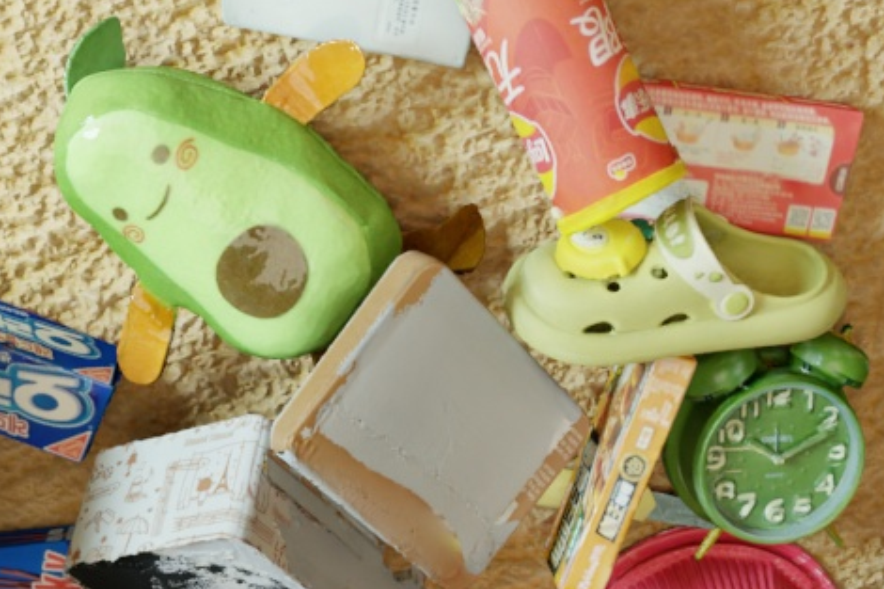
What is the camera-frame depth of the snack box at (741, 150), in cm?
96.0
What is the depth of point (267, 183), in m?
0.882
